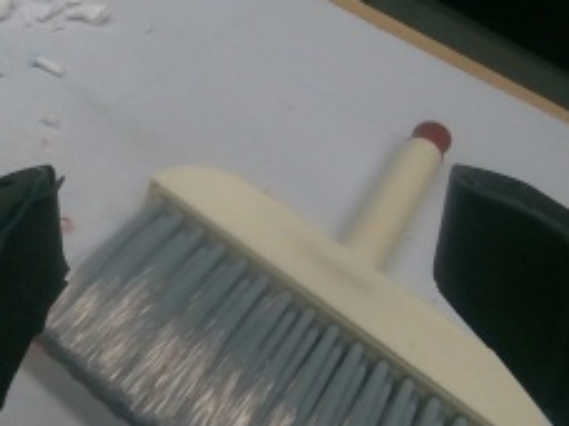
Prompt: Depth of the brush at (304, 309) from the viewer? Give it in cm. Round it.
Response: The camera is 20 centimetres from the brush at (304, 309).

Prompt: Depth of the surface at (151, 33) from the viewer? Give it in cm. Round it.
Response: The camera is 31 centimetres from the surface at (151, 33).

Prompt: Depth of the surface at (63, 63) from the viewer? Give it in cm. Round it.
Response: The camera is 26 centimetres from the surface at (63, 63).

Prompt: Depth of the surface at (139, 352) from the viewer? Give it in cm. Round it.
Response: The camera is 16 centimetres from the surface at (139, 352).

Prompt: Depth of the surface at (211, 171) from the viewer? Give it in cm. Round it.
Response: The camera is 22 centimetres from the surface at (211, 171).

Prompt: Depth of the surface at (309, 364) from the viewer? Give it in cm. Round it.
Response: The camera is 18 centimetres from the surface at (309, 364).

